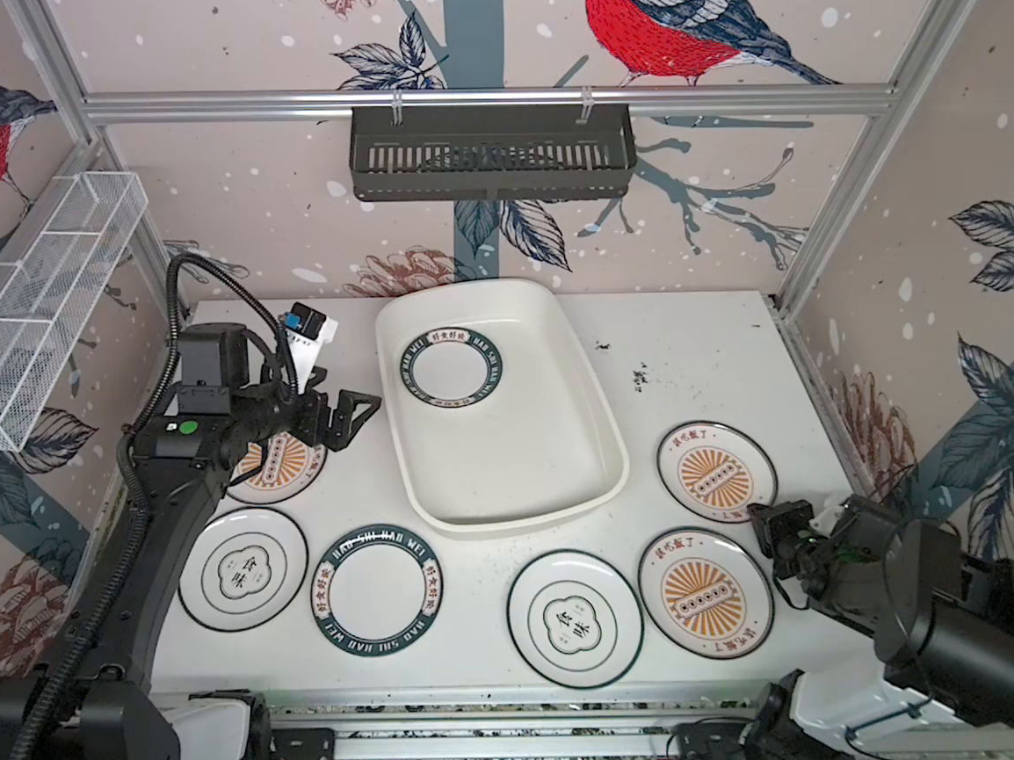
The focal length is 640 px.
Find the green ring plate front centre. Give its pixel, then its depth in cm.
(377, 590), 88.2 cm
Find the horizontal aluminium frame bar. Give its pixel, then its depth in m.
(91, 99), 0.942 m
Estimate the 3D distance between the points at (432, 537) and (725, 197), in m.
0.755
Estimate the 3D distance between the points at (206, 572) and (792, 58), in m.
1.111
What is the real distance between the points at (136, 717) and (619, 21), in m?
0.958
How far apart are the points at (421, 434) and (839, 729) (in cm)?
65.1
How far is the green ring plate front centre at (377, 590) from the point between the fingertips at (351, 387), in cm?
30.0
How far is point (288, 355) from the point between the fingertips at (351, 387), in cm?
14.4
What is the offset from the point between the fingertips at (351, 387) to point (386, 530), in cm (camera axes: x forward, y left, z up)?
13.8, -2.9, -21.4
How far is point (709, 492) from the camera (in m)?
0.973
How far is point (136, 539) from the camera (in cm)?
47.8
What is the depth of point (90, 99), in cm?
94.2
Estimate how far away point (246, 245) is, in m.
1.172
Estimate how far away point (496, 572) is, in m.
0.898
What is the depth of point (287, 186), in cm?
108.2
